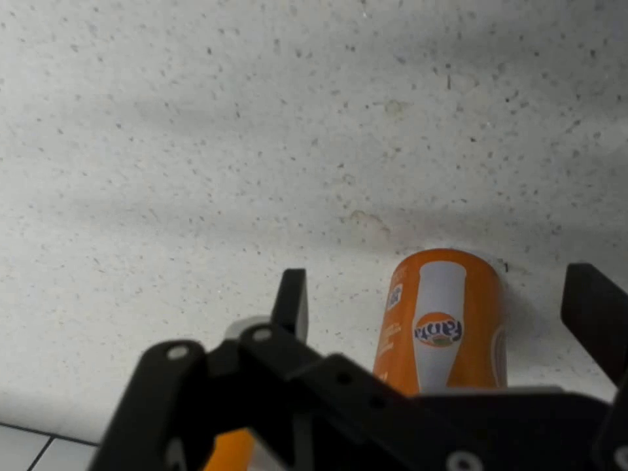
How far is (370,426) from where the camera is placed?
0.080 m

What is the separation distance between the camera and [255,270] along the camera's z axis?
0.870ft

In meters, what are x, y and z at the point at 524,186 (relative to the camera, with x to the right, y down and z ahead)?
(0.086, -0.020, 0.190)

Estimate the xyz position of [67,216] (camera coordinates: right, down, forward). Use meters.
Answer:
(-0.139, -0.011, 0.280)

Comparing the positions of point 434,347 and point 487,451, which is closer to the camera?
point 487,451

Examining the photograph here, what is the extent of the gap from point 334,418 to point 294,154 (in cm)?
14.4

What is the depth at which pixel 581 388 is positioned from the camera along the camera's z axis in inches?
9.95

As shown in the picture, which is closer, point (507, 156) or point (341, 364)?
point (341, 364)

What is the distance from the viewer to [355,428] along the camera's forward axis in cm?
8.1

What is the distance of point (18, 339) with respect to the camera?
1.274ft

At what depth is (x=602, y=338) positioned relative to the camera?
5.19 inches

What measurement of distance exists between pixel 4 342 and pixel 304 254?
0.294 m

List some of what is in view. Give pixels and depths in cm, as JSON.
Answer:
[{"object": "can", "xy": [445, 320], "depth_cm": 17.9}]

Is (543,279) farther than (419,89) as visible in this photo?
Yes

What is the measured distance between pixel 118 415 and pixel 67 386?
38.2cm

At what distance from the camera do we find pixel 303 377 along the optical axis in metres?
0.094

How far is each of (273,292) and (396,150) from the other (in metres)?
0.116

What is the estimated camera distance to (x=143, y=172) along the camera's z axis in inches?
9.57
